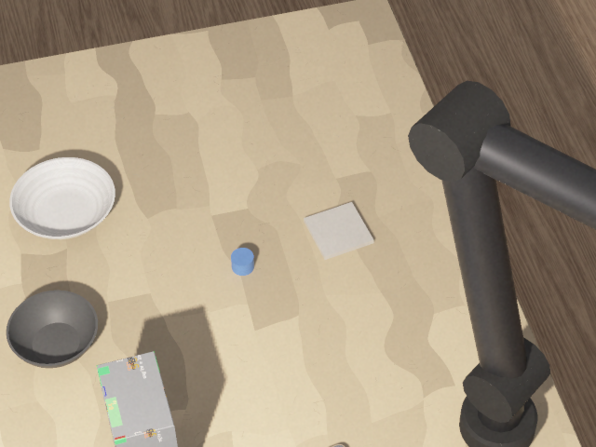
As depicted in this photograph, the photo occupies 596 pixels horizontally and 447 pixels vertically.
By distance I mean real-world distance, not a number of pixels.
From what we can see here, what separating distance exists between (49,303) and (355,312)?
0.39m

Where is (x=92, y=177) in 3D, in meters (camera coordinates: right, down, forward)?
(-0.278, -0.062, 1.905)

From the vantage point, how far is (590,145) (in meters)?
2.84

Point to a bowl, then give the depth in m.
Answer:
[62,197], 1.900 m

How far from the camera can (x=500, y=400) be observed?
61.18 inches

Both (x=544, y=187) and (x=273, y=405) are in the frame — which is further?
(x=273, y=405)

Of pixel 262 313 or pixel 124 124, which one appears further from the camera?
pixel 124 124

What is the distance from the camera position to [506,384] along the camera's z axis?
60.97 inches

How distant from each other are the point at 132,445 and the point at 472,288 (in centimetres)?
39.9

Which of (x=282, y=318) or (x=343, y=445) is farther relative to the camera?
(x=282, y=318)

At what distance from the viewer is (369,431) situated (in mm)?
1675

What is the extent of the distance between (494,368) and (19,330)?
1.966 feet

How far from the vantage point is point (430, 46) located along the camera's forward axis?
3.03 metres

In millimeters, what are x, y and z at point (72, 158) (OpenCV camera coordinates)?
(-306, -88, 1907)

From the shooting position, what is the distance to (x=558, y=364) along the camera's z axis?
2.52m

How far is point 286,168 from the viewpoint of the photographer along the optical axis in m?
1.94

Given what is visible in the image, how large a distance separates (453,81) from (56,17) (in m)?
0.88

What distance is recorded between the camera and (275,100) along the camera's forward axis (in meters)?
2.02
